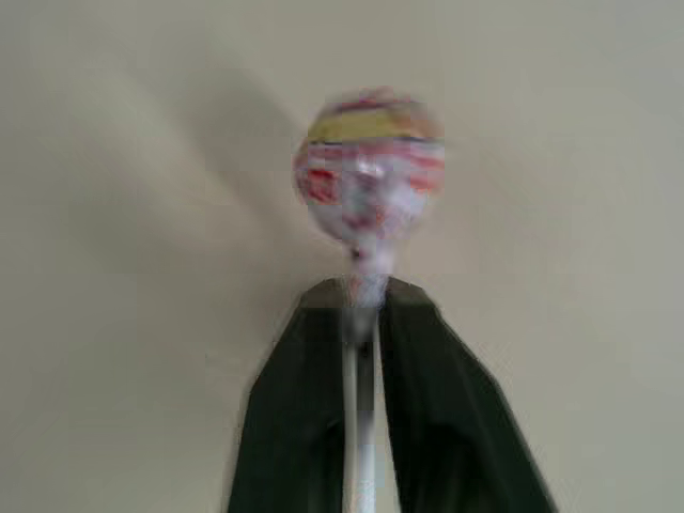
### how about the white-stick lollipop at (369, 170), is it farther than 20 centimeters from the camera
(A) No
(B) Yes
A

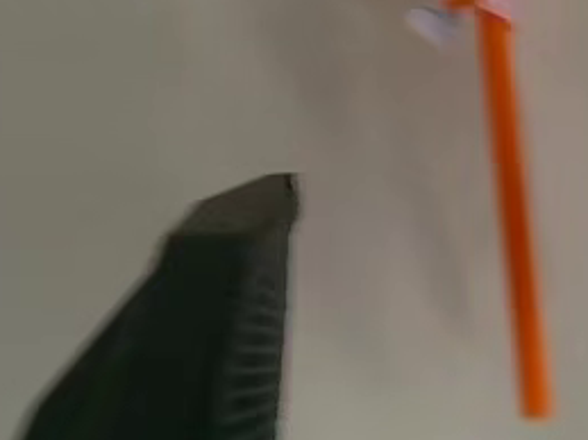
### how about the spot at pixel (160, 35), is it farther than 30 centimeters from the camera
(A) Yes
(B) No
B

